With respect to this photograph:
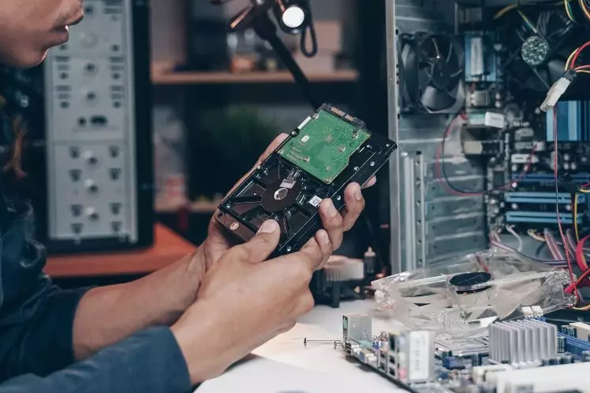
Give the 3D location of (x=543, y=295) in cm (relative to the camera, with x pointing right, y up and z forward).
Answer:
(31, -12, 114)

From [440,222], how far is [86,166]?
102 centimetres

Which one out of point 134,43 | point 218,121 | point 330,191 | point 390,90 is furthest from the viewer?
point 218,121

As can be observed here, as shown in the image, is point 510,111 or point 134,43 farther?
point 134,43

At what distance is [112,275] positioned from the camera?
2.07 m

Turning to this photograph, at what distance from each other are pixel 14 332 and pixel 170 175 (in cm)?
252

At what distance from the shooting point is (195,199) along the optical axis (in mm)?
3578

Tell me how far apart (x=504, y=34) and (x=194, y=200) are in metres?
2.32

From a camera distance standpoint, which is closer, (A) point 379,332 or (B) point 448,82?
(A) point 379,332

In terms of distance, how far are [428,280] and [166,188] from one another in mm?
2508

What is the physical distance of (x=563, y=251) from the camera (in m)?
1.29

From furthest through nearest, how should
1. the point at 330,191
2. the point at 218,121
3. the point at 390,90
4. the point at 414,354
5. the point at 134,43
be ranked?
the point at 218,121 → the point at 134,43 → the point at 390,90 → the point at 330,191 → the point at 414,354

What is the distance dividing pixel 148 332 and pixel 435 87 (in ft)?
2.22

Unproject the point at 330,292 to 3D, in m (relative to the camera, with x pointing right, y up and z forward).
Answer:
(0.05, -0.14, 1.35)

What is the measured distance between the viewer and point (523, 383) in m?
0.76

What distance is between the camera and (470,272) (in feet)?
3.84

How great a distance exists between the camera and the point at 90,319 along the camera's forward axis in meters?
1.18

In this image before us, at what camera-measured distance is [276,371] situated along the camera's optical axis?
37.7 inches

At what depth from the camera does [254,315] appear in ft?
2.97

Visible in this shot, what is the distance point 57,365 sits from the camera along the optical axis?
1173mm

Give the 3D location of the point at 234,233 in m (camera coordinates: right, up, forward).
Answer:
(-0.07, -0.04, 1.12)

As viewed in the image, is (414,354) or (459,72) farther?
(459,72)

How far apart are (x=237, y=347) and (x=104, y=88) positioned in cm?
132
